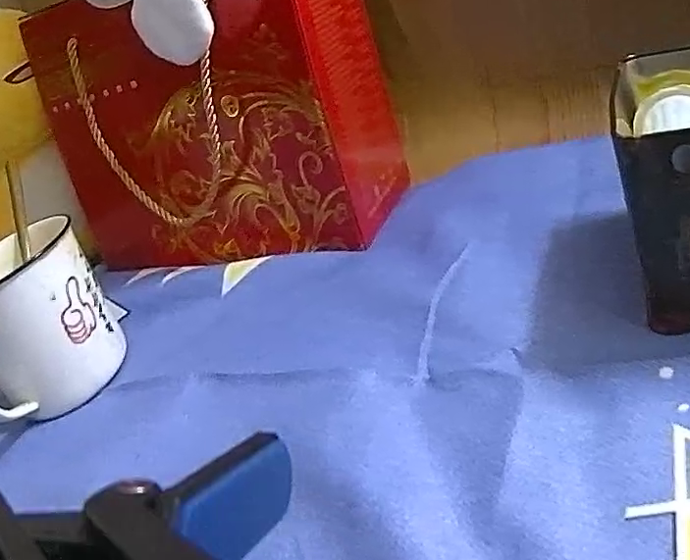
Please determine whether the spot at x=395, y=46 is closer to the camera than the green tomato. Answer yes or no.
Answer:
Not in frame
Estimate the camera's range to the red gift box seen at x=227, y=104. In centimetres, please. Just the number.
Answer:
39.9
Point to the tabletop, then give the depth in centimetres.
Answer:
x=511, y=341, 28.2 cm
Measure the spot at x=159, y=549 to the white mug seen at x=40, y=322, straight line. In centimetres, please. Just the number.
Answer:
29.5
